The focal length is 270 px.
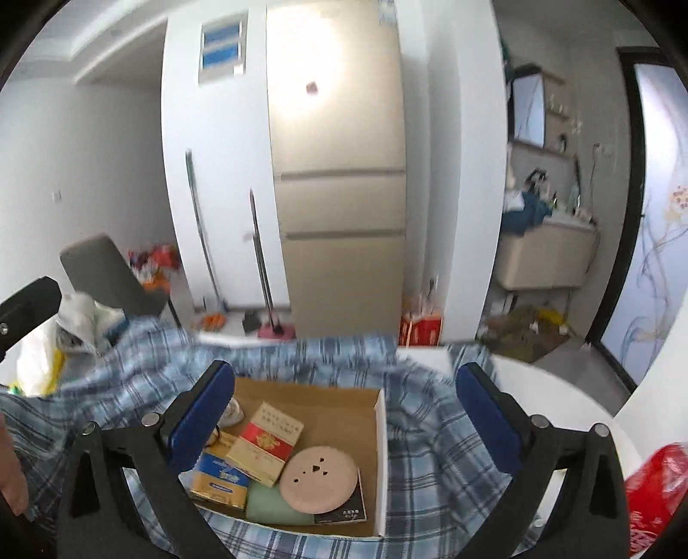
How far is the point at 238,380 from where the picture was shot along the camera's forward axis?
32.0 cm

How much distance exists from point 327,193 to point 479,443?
3.109ft

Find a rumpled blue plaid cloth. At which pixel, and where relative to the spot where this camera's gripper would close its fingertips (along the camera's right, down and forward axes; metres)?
(429, 451), offset (0.097, 0.148, 0.116)

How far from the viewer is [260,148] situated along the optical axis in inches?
51.82

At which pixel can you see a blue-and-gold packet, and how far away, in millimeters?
(220, 477), 197 millimeters

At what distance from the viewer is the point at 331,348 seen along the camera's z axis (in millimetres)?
429

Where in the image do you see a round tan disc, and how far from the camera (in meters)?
(318, 477), 0.209 meters

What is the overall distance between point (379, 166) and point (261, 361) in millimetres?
822

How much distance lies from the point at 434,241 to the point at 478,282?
1.129 feet

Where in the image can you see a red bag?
(658, 495)

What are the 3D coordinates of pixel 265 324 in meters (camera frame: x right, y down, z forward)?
(-0.511, 0.244, 1.694)

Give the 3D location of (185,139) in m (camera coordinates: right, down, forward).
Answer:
(-1.002, -0.935, 1.266)

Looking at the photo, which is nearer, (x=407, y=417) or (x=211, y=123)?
(x=407, y=417)

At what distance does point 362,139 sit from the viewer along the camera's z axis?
872 millimetres

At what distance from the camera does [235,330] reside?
1646mm

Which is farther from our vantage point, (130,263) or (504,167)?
(130,263)

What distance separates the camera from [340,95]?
0.789 m

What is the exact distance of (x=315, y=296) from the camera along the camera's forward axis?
119.3 centimetres

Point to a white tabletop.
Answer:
(536, 386)

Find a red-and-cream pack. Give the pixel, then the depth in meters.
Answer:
[267, 442], 0.239 meters

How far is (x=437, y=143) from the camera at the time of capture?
1.196 m

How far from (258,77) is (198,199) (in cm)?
85.6

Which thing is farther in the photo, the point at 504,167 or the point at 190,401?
the point at 504,167
